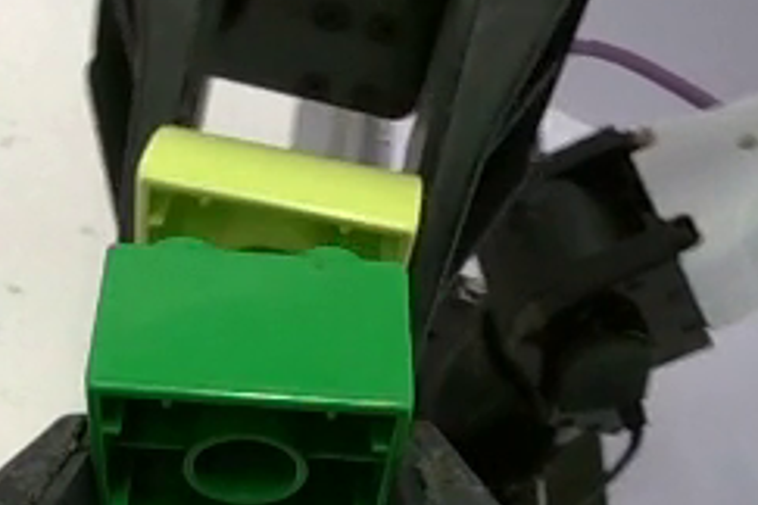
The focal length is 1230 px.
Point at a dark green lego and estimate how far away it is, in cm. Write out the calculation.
Position in the image: (247, 375)
Edge pixels: (93, 427), (405, 436)
Size in the image = √((405 − 93)² + (436 − 427)²) = 312 px
Real size ≈ 3.1 cm
Distance from the camera = focal length × real size / size in the image = 1230 × 3.1 / 312 = 12.2 cm
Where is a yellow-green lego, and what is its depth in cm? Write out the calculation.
Position in the image: (229, 191)
Edge pixels: (135, 182), (418, 207)
Size in the image = √((418 − 135)² + (207 − 182)²) = 284 px
Real size ≈ 3.2 cm
Distance from the camera = focal length × real size / size in the image = 1230 × 3.2 / 284 = 13.9 cm
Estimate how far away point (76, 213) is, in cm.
52.1
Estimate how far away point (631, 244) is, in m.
0.409
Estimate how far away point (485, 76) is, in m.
0.172
